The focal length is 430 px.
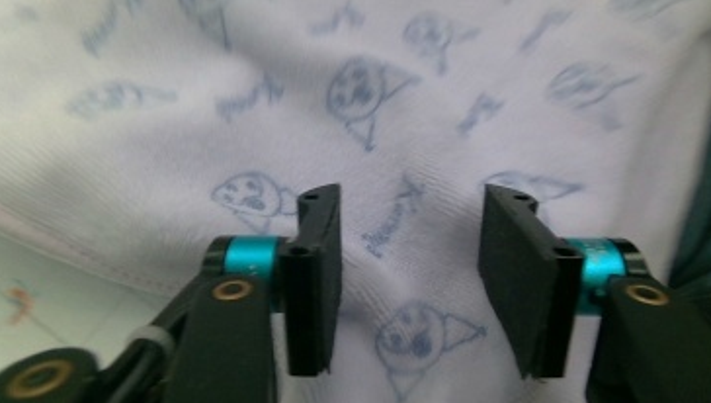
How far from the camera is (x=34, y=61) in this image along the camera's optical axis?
0.156m

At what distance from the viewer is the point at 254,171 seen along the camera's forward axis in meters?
0.132

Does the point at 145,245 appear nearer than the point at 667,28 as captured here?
Yes

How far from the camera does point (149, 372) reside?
0.062m

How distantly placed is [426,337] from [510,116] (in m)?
0.093

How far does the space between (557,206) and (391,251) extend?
0.054 metres

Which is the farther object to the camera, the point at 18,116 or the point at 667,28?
the point at 667,28

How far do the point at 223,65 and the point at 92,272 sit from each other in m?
0.085

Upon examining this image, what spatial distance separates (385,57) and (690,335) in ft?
0.437

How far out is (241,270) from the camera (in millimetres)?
81

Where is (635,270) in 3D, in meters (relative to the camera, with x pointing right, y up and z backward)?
(0.053, -0.013, -0.077)

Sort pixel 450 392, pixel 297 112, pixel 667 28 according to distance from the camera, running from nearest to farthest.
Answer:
pixel 450 392
pixel 297 112
pixel 667 28

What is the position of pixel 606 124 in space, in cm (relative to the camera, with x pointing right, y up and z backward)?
(9.1, 2.8, -15.0)

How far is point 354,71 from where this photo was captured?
0.507 feet

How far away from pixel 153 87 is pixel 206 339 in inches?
4.72

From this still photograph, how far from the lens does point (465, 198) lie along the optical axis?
0.123m

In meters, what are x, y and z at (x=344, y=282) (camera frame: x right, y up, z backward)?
(-0.003, -0.020, -0.107)

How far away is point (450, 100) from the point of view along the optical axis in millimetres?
156

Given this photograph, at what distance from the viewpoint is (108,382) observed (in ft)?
0.192

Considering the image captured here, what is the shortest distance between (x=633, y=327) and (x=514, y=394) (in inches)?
1.52

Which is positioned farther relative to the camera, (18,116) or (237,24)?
(237,24)

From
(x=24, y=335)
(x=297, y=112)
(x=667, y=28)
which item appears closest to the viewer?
(x=24, y=335)

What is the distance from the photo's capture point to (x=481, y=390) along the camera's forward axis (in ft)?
0.305
